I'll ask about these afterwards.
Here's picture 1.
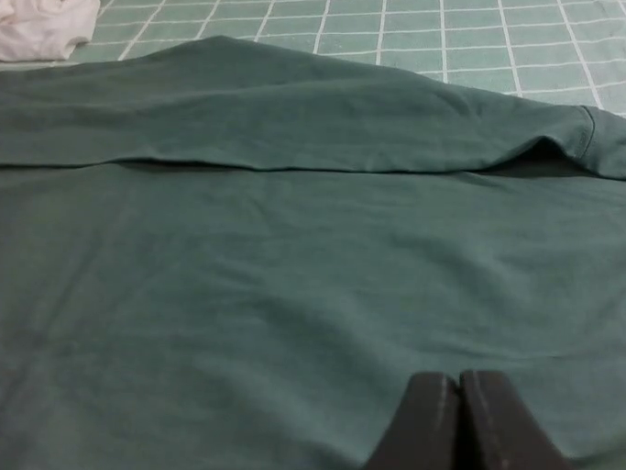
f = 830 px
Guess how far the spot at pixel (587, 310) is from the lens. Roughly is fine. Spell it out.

three hundred fifty-two millimetres

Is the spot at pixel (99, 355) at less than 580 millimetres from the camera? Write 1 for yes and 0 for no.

1

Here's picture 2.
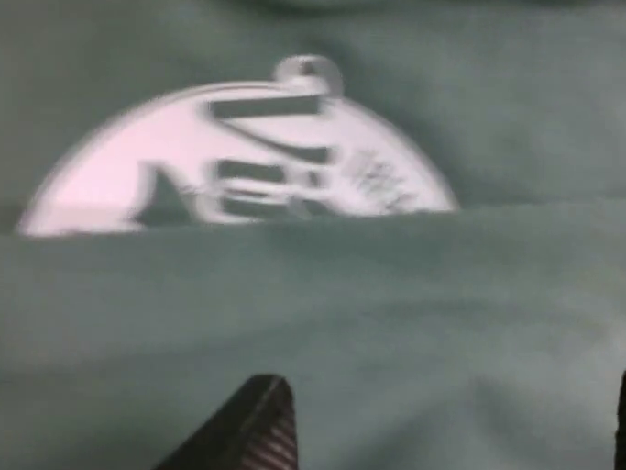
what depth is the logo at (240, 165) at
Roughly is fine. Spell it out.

one hundred fifty-five millimetres

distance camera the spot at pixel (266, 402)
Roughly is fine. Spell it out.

one hundred six millimetres

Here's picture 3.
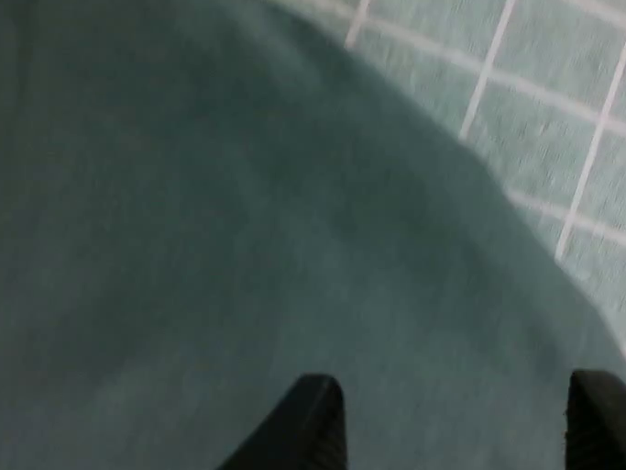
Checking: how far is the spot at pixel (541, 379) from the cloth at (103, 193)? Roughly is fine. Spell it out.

one hundred fifty-seven millimetres

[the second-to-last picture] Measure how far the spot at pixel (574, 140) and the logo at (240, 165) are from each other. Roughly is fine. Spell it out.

sixty-two millimetres

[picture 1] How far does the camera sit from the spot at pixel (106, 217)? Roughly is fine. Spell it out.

four hundred fifty-five millimetres

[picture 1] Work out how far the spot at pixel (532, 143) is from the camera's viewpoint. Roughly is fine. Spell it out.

four hundred forty-one millimetres

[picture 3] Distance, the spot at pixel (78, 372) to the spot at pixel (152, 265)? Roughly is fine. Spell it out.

thirty-eight millimetres

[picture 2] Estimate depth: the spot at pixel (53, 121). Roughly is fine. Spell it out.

one hundred fifty-four millimetres

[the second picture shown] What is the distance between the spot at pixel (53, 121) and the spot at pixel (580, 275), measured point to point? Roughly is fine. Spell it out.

one hundred one millimetres

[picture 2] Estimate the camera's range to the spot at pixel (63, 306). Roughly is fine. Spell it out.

one hundred fifty-eight millimetres

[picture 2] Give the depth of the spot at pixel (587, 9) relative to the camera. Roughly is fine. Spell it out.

one hundred forty-eight millimetres

